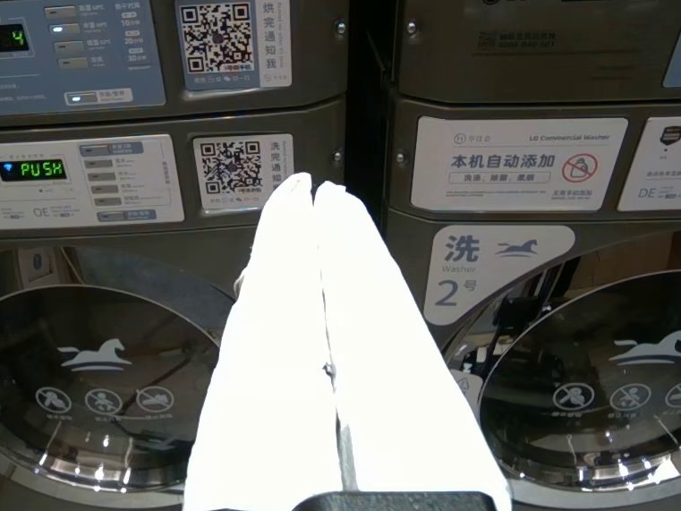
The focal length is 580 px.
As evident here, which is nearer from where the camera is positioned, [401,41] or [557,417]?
[401,41]

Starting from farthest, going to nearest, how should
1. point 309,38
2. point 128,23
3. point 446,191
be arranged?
point 446,191, point 309,38, point 128,23

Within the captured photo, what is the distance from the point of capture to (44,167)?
0.555 meters

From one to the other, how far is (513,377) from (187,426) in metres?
0.463

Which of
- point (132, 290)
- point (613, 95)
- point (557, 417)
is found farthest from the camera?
point (557, 417)

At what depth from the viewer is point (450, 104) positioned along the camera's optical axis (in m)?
0.570

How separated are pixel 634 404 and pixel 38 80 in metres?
0.853

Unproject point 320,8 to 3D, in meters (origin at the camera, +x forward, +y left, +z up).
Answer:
(0.515, 0.019, 0.219)

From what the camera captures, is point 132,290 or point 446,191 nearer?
point 446,191

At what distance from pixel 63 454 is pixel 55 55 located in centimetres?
65.5

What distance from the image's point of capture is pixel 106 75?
506 millimetres

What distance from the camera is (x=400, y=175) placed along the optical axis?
2.079ft

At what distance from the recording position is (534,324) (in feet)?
2.498

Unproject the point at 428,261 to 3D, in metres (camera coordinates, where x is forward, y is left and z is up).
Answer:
(0.685, -0.095, -0.006)

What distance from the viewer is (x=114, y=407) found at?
0.817 meters

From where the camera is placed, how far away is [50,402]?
80.7 centimetres

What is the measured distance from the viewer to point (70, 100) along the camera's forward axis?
20.31 inches

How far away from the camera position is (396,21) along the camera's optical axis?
0.546 meters

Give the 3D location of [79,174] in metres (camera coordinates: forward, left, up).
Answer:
(0.566, 0.268, 0.082)

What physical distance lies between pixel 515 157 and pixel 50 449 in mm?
791

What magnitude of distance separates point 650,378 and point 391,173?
1.577ft

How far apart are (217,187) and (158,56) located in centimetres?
14.9

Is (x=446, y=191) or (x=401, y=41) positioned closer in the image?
(x=401, y=41)
